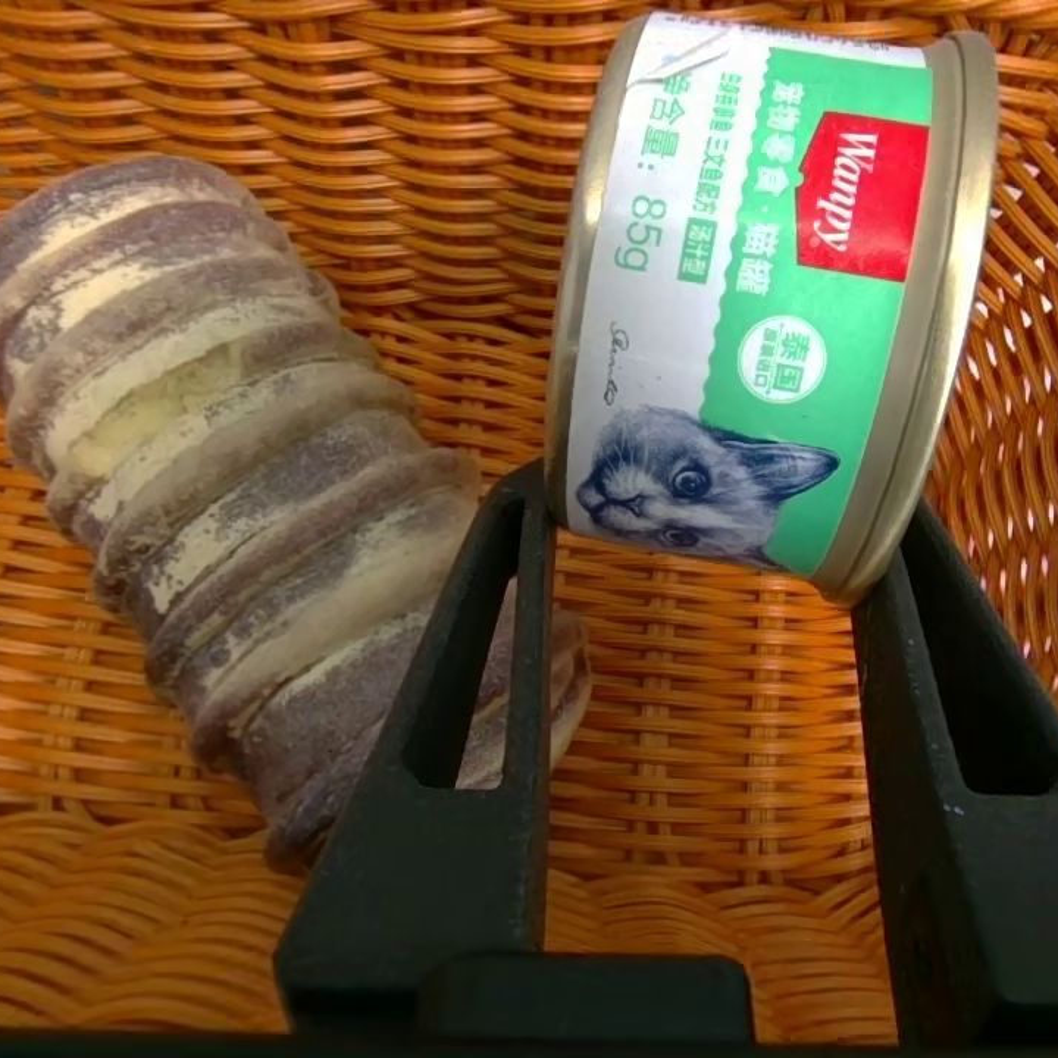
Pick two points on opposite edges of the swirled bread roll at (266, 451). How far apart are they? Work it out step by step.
Physical size ≈ 6.4 cm
Edges: (95, 584), (378, 365)
Size in pixels = √((378 − 95)² + (584 − 365)²) = 358 px
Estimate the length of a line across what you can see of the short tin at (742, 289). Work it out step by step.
Physical size ≈ 4.2 cm
Edges: (564, 260), (966, 327)
Size in pixels = √((966 − 564)² + (327 − 260)²) = 408 px
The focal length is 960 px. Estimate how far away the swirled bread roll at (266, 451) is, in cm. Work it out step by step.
Distance from the camera = focal length × physical size ÷ size in pixels = 960 × 6.4 ÷ 358 = 17.2 cm
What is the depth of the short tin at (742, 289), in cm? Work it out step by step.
Distance from the camera = focal length × physical size ÷ size in pixels = 960 × 4.2 ÷ 408 = 9.9 cm
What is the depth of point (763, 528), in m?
0.111
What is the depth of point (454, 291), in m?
0.226
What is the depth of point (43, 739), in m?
0.196
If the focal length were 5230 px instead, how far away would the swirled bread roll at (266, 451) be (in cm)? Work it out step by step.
Distance from the camera = focal length × physical size ÷ size in pixels = 5230 × 6.4 ÷ 358 = 93.5 cm
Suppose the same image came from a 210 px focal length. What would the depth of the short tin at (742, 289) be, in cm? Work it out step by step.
Distance from the camera = focal length × physical size ÷ size in pixels = 210 × 4.2 ÷ 408 = 2.2 cm
